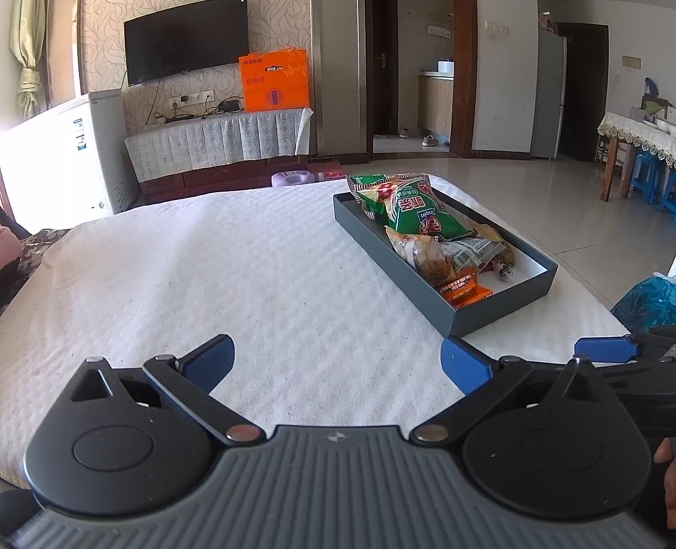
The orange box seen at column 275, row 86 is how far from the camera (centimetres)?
166.2
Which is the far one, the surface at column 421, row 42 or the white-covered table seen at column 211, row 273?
surface at column 421, row 42
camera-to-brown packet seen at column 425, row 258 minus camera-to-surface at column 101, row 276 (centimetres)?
-8.2
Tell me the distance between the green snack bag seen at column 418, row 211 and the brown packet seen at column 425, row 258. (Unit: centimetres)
8.0
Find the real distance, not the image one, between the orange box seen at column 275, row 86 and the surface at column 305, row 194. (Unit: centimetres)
146.0
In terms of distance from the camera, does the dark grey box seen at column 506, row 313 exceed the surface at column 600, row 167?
nope
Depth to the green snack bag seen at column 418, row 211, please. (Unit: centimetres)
37.2
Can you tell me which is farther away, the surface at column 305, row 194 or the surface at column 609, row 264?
surface at column 609, row 264
